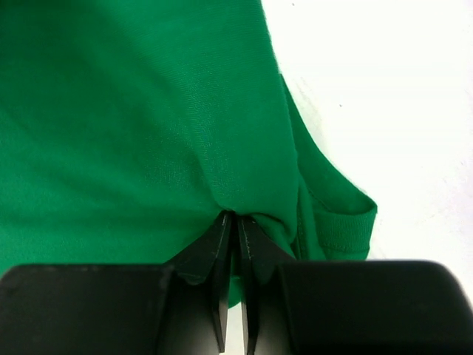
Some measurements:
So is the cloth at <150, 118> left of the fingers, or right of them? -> left
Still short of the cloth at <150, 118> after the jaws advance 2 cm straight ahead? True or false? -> True
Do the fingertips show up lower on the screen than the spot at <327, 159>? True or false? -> True
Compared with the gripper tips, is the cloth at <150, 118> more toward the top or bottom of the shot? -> Top
